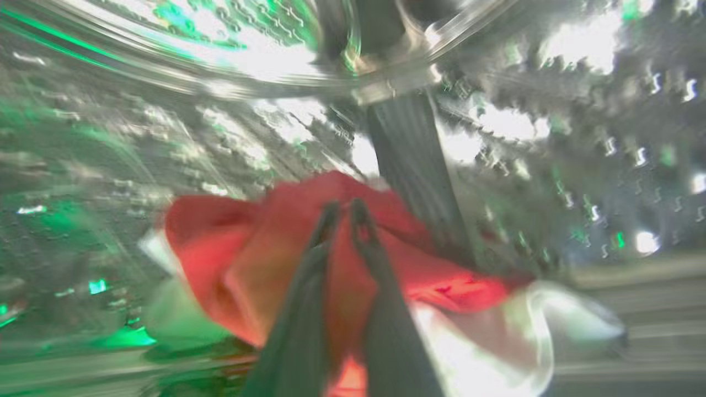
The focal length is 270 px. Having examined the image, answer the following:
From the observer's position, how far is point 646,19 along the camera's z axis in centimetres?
18.8
